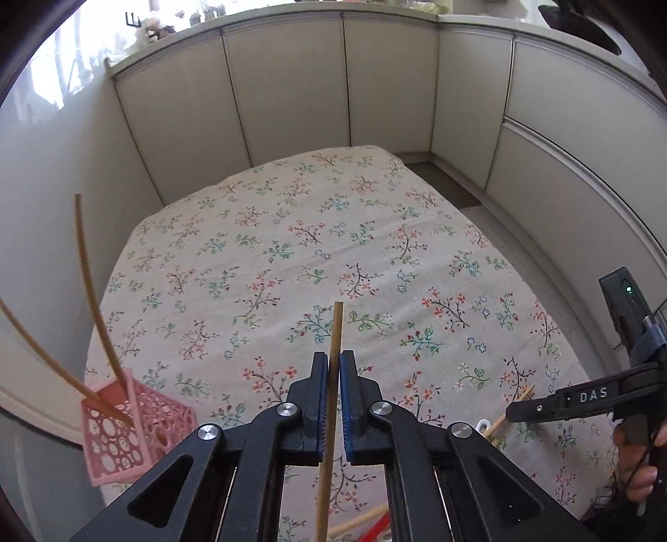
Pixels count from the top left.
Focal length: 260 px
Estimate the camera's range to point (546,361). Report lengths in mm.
216 mm

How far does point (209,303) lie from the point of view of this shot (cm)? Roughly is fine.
30 cm

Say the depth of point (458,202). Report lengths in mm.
919 mm

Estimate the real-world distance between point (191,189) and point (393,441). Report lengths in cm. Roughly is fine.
109 cm

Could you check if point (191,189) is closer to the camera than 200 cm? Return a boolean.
true

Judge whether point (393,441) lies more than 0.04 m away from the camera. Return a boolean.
true

